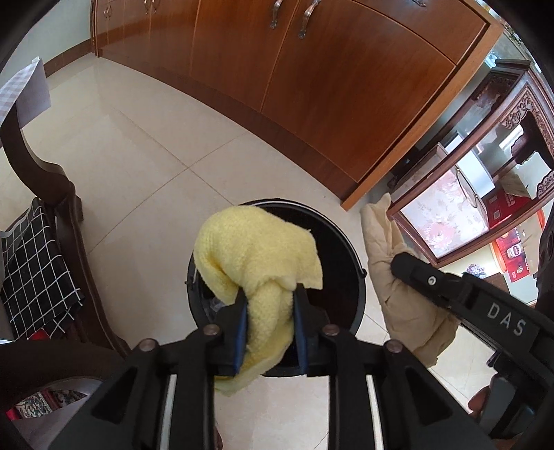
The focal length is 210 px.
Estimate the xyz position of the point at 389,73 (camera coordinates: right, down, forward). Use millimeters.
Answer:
(259, -354, 304)

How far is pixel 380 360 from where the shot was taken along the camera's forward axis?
0.060 m

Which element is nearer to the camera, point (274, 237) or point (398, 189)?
point (274, 237)

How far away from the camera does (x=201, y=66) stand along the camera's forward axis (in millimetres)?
571

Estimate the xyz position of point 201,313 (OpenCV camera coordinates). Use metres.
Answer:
(-0.077, 0.087, 0.216)

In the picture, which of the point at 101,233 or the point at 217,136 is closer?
the point at 101,233

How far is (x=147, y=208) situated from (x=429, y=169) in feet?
2.541

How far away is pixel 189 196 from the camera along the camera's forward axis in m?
0.544

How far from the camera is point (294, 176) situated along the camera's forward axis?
66.8 centimetres

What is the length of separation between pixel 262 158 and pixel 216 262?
2.033ft

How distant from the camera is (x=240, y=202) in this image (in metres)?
0.577

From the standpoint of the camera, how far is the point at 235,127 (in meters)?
0.704

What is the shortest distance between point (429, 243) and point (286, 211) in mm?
591

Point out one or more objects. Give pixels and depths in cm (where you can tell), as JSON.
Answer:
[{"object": "black checked cloth", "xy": [35, 270]}, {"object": "floral box", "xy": [447, 215], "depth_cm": 47.5}, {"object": "black round trash bin", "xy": [346, 249], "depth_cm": 31.1}, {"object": "crumpled yellow cloth", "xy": [256, 256], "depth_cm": 9.9}, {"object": "dark wooden chair", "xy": [42, 194]}, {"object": "beige cloth", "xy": [388, 263]}]

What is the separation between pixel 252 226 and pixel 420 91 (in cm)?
48.3

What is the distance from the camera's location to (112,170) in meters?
0.511

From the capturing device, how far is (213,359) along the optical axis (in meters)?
0.062

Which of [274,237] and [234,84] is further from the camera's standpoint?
[234,84]
